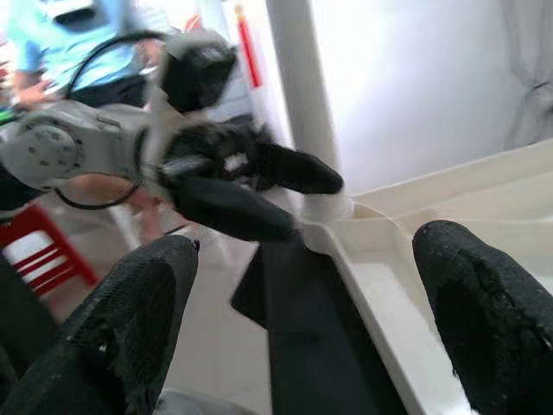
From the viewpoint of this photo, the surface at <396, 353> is 212 mm away.
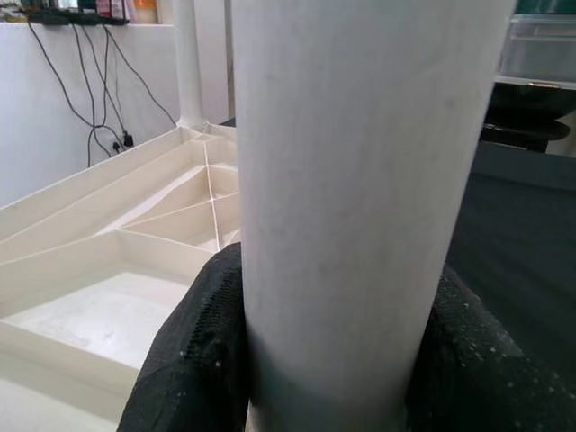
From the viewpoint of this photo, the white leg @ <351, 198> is 51 mm away.
